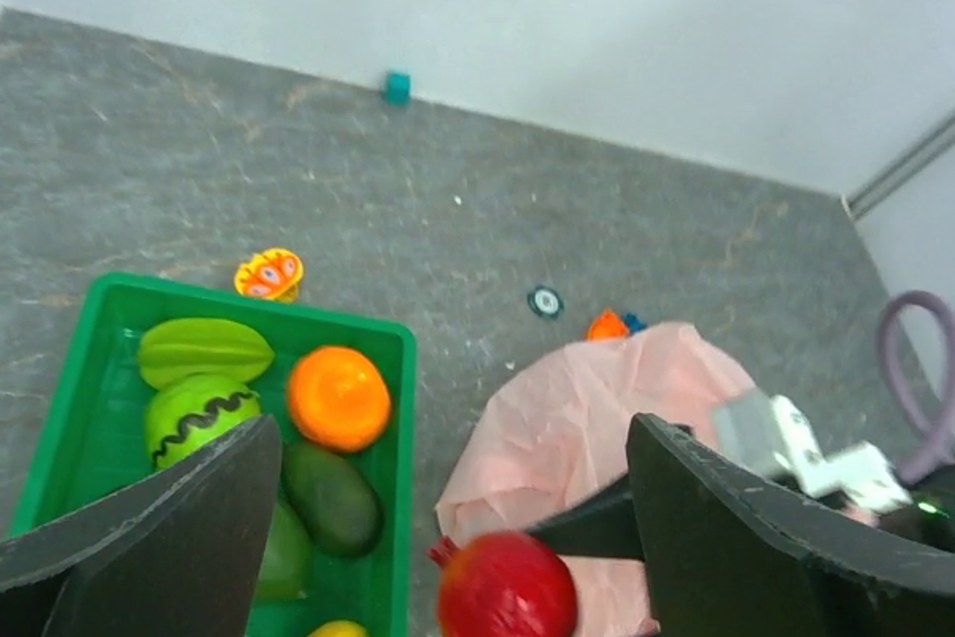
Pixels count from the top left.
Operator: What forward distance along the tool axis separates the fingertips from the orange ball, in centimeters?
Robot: 23.0 centimetres
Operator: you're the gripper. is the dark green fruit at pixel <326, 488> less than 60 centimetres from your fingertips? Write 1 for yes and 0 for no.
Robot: 1
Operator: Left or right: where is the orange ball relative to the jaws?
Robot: left
